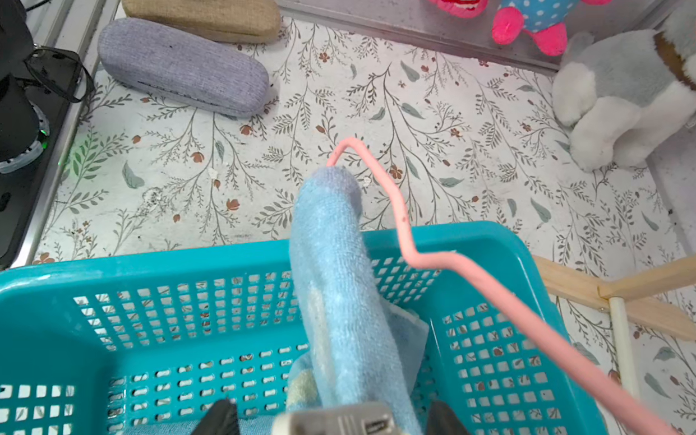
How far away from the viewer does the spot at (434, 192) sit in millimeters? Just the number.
424
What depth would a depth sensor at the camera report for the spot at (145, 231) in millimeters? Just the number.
315
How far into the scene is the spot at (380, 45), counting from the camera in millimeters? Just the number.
496
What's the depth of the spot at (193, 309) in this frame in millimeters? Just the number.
248
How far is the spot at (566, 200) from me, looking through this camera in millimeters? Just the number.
478
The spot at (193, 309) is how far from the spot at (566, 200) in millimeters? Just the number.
444
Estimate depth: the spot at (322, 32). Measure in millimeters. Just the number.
475
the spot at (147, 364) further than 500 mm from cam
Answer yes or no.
No
